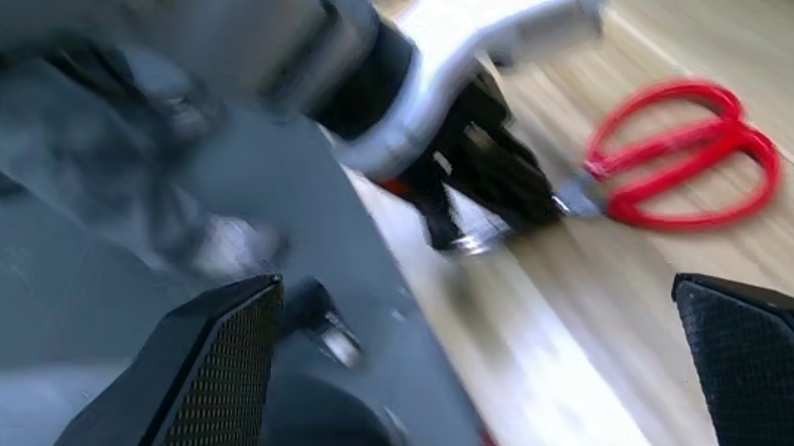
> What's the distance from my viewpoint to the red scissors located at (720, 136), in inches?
11.4 in from the camera.
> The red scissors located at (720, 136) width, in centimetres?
The red scissors located at (720, 136): about 8.8 cm.
